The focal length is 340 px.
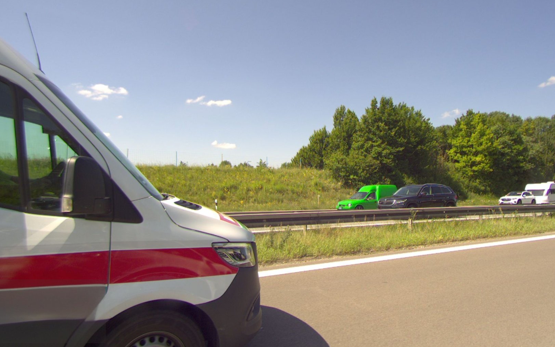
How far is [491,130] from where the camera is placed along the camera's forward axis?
51987mm

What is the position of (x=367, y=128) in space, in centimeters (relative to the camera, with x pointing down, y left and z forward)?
(-645, -1418, 4917)

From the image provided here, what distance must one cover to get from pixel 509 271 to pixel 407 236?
9.79 feet

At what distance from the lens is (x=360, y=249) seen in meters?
7.41

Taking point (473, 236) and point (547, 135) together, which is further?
point (547, 135)

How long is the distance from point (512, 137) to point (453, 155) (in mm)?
11720

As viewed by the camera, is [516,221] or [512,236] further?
[516,221]

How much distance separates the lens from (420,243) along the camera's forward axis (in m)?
8.23

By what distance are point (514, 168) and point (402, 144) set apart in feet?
93.7

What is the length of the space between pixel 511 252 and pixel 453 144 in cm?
5155

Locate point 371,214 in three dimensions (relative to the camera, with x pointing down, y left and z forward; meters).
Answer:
(1.12, -2.81, 9.30)

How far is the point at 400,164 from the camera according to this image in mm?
43268

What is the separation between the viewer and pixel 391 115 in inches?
1673

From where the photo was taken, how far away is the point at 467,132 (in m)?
53.4

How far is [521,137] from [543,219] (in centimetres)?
5276

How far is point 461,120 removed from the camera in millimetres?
51945

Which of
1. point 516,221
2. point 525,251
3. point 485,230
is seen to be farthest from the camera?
point 516,221

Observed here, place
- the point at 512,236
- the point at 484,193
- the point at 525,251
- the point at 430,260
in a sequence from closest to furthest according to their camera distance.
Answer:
the point at 430,260 → the point at 525,251 → the point at 512,236 → the point at 484,193

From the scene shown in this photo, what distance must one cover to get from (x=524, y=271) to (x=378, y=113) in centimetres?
3998

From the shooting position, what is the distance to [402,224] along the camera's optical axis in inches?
412

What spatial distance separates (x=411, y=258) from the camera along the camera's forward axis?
6502mm

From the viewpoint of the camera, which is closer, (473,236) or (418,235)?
(418,235)

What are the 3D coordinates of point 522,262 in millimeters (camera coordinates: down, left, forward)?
(1652, -4829, 6159)
